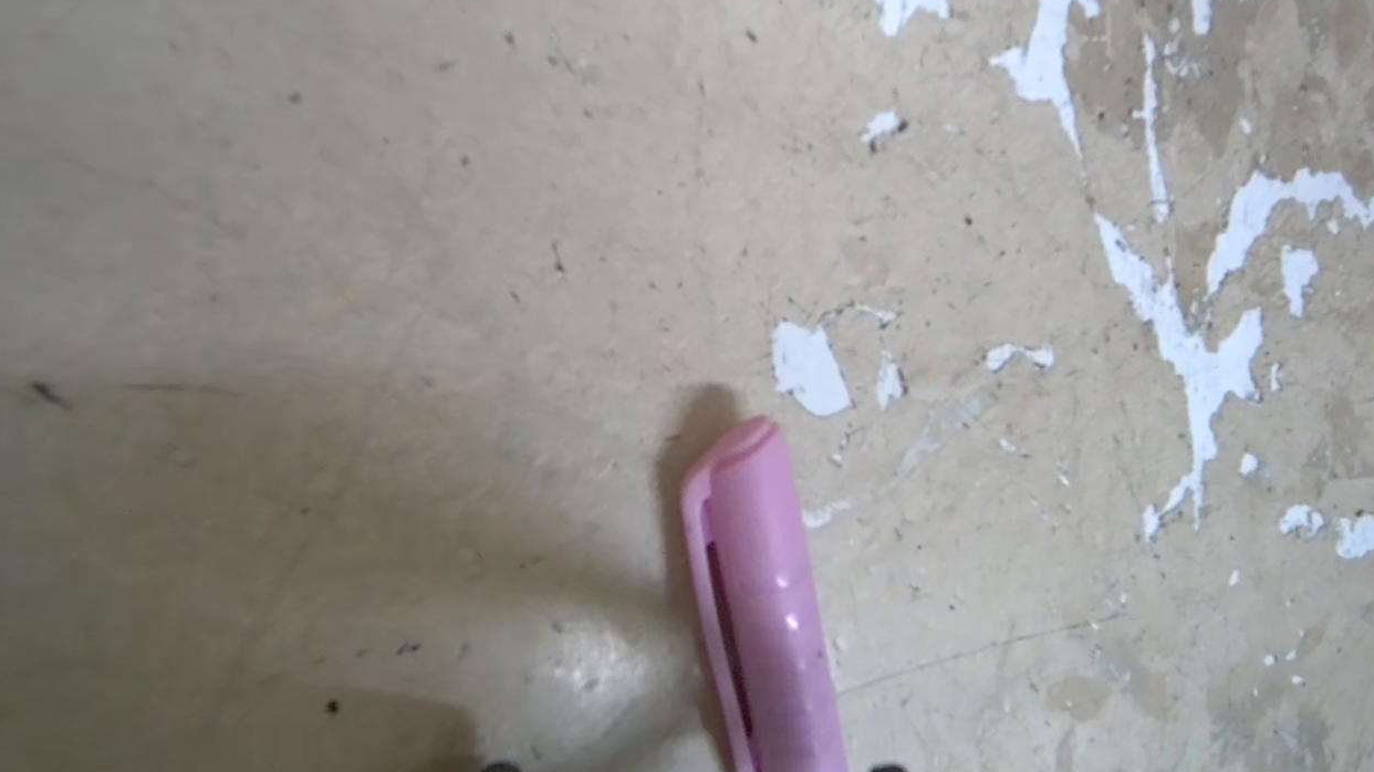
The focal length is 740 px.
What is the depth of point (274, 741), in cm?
8.8
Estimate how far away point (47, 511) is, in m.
0.078
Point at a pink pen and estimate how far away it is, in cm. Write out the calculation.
Location: (746, 535)
Edge pixels: (731, 757), (842, 736)
Size in the image = √((842 − 731)² + (757 − 736)²) = 113 px
True size ≈ 1.7 cm
Depth = focal length × true size / size in the image = 740 × 1.7 / 113 = 11.1 cm
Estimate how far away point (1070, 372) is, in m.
0.144
